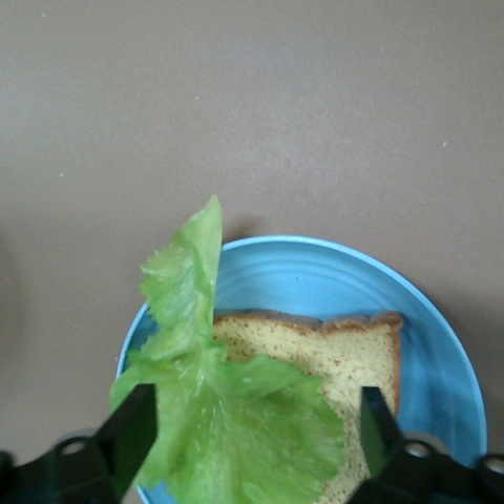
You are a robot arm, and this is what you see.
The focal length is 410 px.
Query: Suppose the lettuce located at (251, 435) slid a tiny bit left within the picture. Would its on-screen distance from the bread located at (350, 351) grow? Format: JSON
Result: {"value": "yes"}
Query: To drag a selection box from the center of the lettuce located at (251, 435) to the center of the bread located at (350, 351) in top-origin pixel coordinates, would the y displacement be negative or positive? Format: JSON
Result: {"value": "negative"}
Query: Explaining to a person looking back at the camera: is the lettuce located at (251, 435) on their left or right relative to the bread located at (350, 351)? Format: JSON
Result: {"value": "right"}
